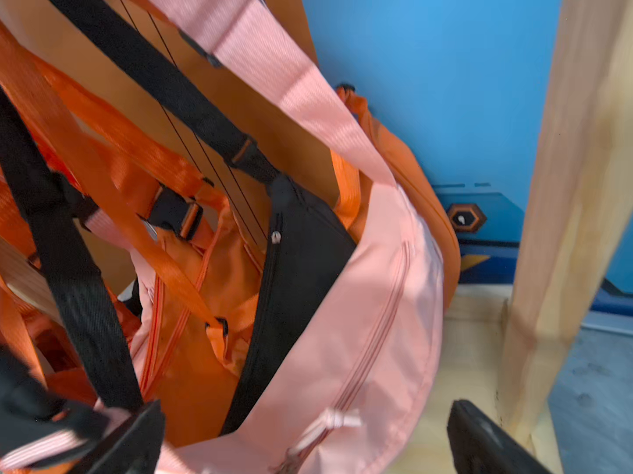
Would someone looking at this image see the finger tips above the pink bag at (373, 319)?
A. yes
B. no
B.
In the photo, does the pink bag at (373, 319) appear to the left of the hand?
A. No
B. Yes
A.
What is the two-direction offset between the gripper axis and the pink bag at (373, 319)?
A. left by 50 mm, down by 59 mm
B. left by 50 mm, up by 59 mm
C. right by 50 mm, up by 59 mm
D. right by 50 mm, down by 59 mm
D.
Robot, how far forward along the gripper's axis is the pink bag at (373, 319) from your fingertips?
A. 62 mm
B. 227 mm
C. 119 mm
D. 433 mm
C.
